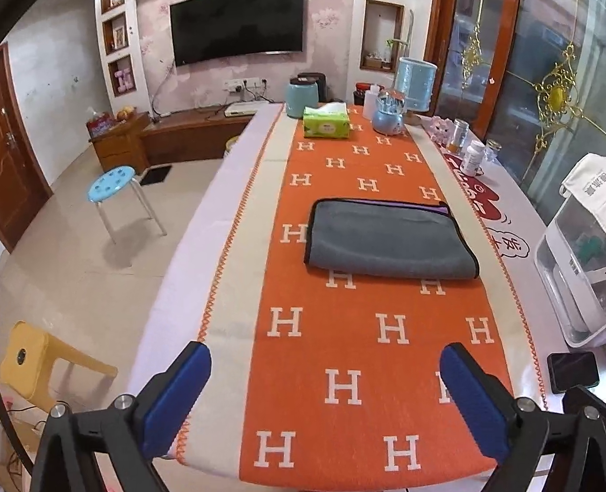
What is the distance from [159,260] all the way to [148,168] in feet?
4.13

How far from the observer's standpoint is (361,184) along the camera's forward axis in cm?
59.8

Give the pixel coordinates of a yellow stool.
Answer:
[34, 362]

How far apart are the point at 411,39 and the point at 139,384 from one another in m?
2.37

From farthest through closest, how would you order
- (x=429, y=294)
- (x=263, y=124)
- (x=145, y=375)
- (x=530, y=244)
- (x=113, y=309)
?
1. (x=113, y=309)
2. (x=263, y=124)
3. (x=530, y=244)
4. (x=429, y=294)
5. (x=145, y=375)

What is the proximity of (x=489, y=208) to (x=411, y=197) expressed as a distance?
0.22m

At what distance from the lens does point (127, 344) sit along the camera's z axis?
43.02 inches

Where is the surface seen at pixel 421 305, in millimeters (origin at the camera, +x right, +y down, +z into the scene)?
(179, 89, 381)

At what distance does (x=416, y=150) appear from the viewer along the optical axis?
739 millimetres

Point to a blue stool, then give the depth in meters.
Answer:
[115,184], 1.191 meters

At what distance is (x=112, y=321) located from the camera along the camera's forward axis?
3.851 feet

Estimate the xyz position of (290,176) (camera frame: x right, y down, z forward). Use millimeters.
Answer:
(-29, -159, 617)

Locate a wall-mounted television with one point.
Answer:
[237, 23]

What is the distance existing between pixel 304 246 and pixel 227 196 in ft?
0.73

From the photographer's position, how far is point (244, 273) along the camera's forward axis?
1.404 feet

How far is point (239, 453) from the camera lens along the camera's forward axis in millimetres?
244

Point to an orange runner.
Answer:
(355, 357)

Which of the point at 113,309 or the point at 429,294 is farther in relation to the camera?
the point at 113,309

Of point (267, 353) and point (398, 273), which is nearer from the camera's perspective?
point (267, 353)

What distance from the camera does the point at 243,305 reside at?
388 mm

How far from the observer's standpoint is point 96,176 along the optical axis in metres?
2.21

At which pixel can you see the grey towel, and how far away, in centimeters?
[391,241], 45.5 centimeters

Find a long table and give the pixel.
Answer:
(182, 277)
